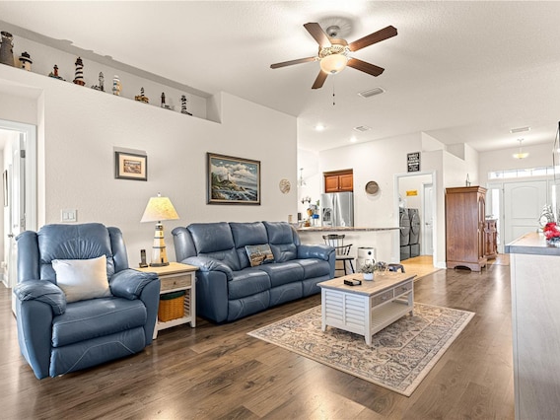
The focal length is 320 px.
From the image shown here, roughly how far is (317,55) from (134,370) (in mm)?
3167

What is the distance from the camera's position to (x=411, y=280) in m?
3.37

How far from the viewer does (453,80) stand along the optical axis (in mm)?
4235

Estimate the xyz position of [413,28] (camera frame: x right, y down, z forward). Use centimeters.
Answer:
(125, -171, 303)

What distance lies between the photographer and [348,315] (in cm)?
286

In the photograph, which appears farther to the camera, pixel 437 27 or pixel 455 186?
pixel 455 186

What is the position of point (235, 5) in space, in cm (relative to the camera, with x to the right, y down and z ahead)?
(-38, -171, 265)

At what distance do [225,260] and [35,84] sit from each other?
2616 millimetres

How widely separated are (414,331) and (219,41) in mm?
3406

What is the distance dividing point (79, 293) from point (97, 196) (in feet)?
4.05

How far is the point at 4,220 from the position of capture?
5502 mm

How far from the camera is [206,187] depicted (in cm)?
437

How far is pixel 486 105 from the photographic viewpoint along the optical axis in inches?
207

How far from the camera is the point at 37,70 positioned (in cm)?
320

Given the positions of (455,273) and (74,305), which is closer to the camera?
(74,305)

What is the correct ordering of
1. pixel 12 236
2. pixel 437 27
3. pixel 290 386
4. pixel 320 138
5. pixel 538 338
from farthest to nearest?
pixel 320 138
pixel 12 236
pixel 437 27
pixel 290 386
pixel 538 338

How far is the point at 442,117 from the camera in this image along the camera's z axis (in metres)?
5.85

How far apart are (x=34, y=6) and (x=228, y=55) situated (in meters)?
1.73

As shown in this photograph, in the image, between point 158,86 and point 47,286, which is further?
point 158,86

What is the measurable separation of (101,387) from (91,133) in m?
2.49

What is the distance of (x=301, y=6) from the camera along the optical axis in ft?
8.81

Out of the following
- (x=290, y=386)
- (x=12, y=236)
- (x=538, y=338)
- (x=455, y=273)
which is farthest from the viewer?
(x=455, y=273)

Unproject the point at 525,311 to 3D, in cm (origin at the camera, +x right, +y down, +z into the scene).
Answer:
(116, 48, 155)
